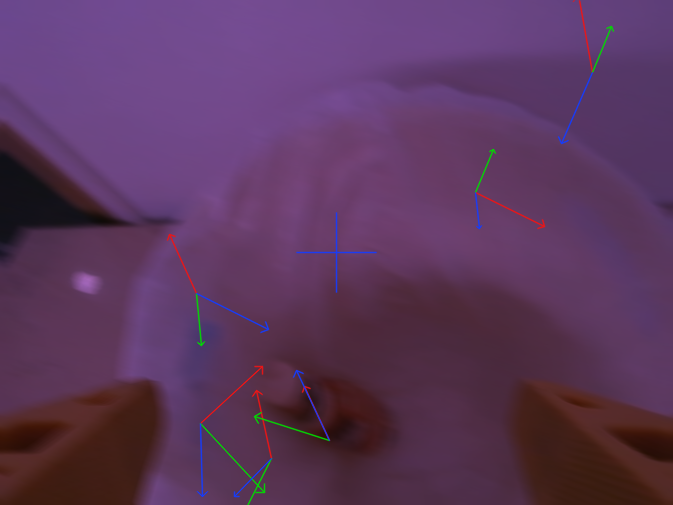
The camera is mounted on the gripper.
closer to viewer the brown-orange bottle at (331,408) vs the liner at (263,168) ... the liner
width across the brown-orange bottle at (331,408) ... 50 mm
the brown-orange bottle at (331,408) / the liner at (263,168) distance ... 209 mm
